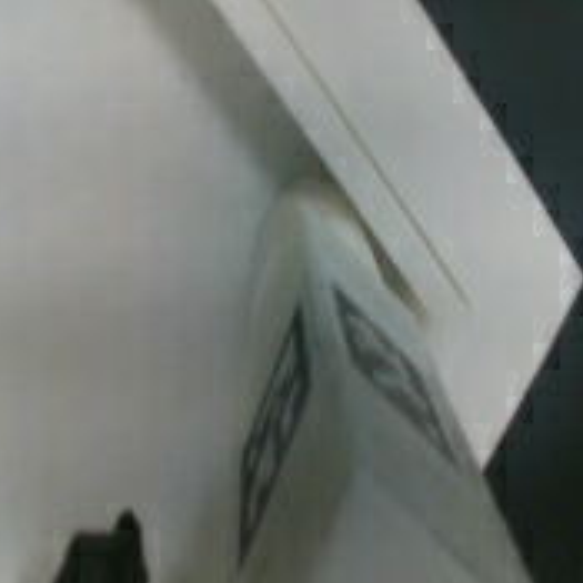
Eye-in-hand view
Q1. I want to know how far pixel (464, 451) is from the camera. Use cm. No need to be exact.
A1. Its depth is about 8 centimeters.

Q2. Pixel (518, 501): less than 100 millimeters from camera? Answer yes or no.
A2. No

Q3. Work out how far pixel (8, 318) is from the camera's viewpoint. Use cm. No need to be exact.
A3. Maybe 14 centimeters.

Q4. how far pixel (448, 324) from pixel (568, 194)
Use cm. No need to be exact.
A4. 5 centimeters

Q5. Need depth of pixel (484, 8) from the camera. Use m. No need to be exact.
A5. Depth: 0.13 meters.

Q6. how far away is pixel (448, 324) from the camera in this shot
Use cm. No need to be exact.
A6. It's 12 centimeters away.

